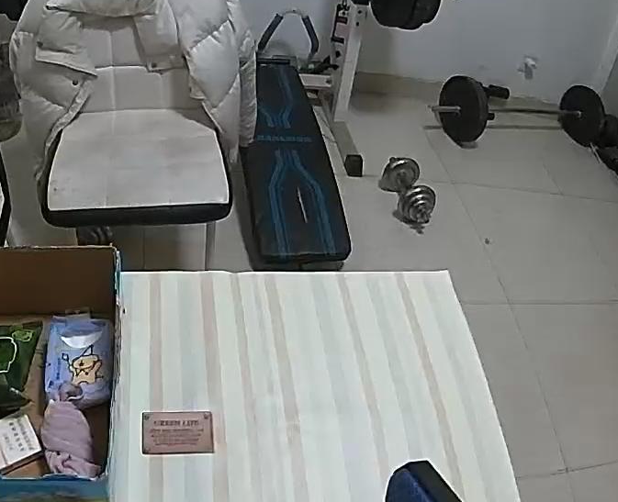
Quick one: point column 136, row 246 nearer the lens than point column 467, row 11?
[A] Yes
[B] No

[A]

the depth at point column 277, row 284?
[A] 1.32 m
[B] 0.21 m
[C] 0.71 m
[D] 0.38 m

[C]

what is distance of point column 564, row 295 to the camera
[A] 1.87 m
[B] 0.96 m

[A]

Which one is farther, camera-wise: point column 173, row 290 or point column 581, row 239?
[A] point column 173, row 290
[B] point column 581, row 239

[B]

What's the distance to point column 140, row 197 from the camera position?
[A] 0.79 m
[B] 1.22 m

[B]

